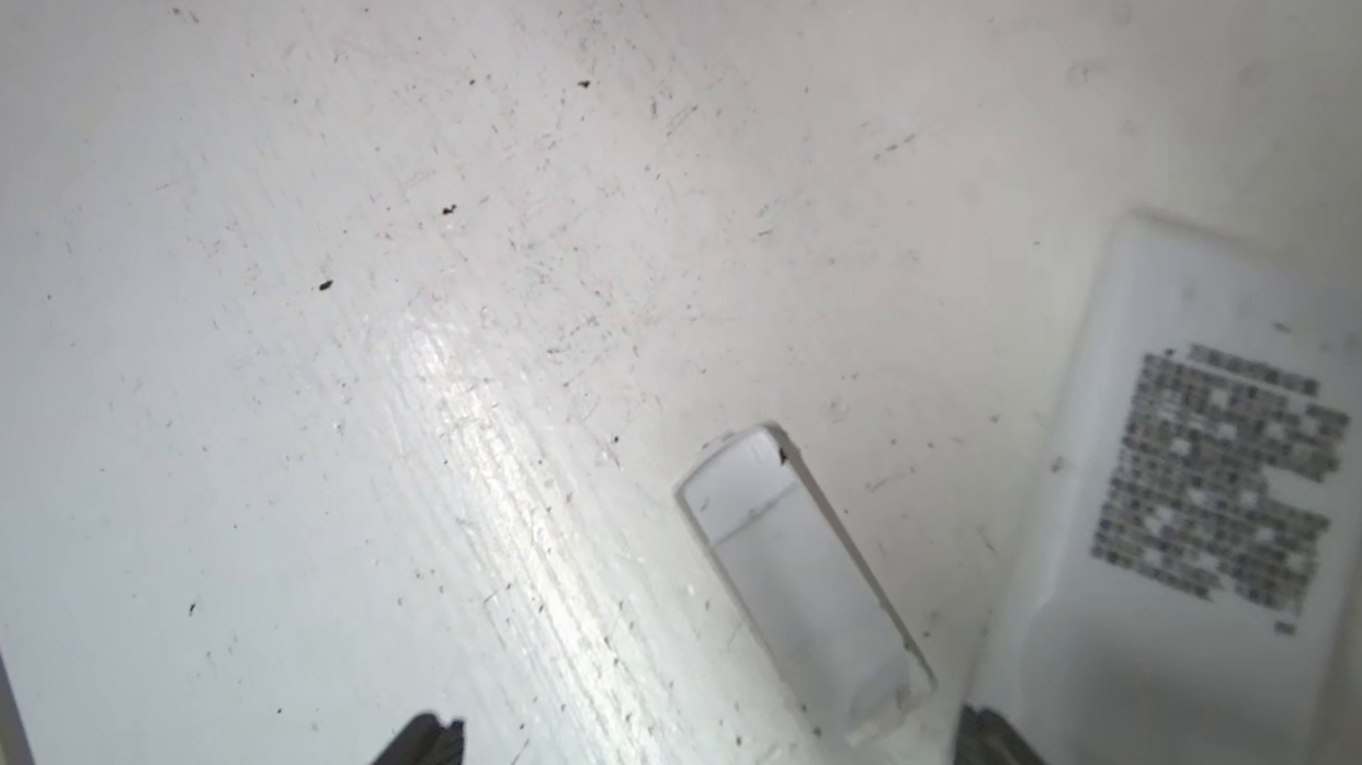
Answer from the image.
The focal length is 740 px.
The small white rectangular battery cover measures 26 mm across.
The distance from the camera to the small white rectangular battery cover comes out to 150 mm.
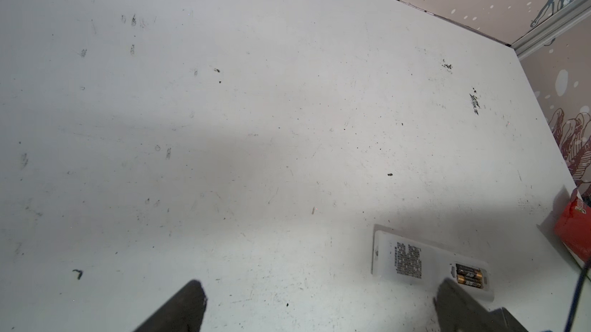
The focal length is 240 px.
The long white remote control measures 46 mm across.
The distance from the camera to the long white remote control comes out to 280 mm.
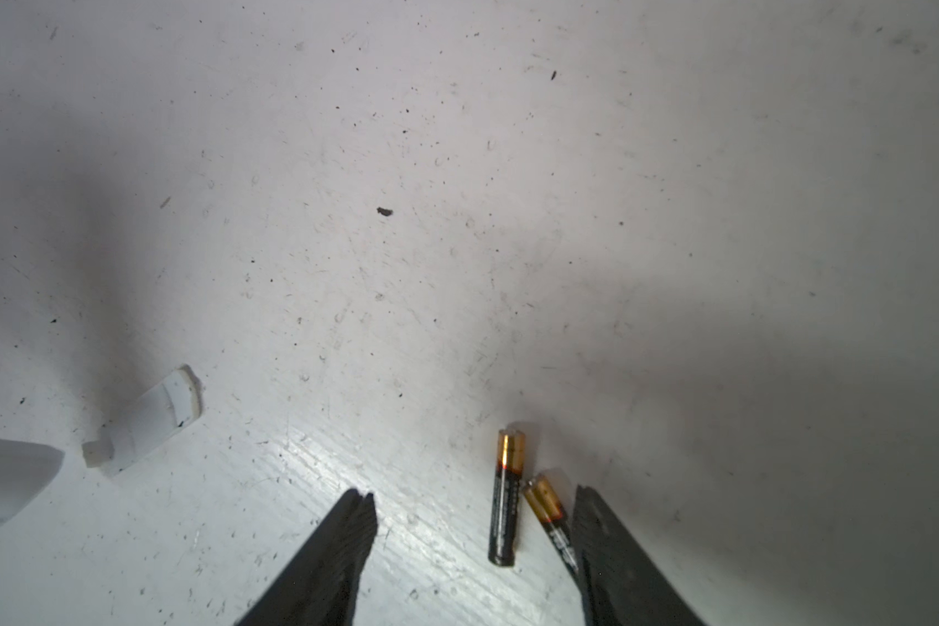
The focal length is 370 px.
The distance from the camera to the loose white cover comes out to 181 mm.
